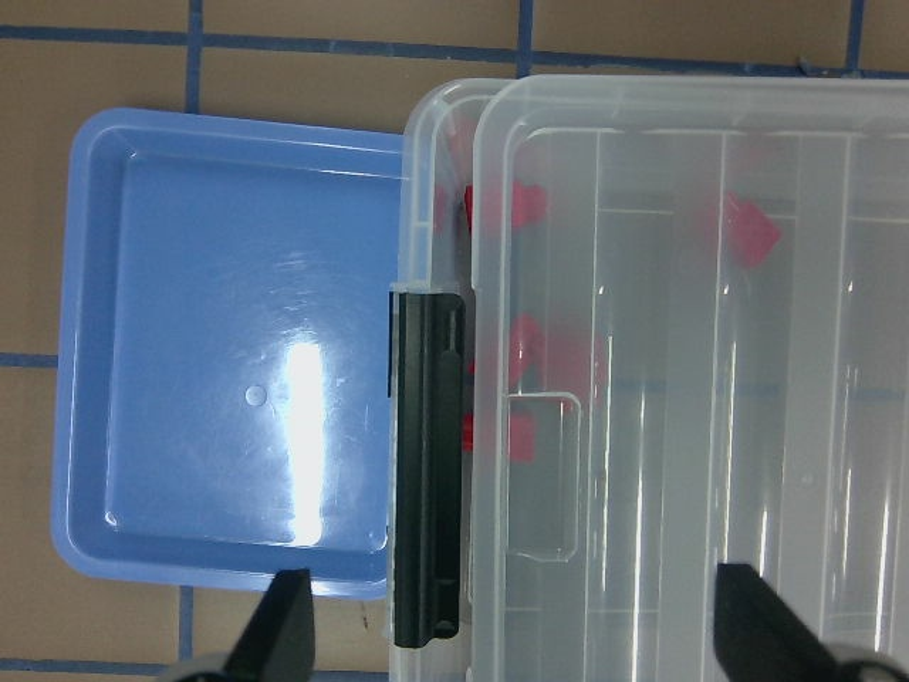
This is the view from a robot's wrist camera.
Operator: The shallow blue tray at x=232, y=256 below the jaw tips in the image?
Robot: no
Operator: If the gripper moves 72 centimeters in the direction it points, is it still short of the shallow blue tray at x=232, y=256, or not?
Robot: no
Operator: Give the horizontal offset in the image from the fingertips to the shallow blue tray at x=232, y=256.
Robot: left: 0.181 meters
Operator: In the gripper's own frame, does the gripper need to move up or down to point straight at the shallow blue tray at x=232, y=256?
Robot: up
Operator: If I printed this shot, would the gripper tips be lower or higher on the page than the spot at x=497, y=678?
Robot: higher
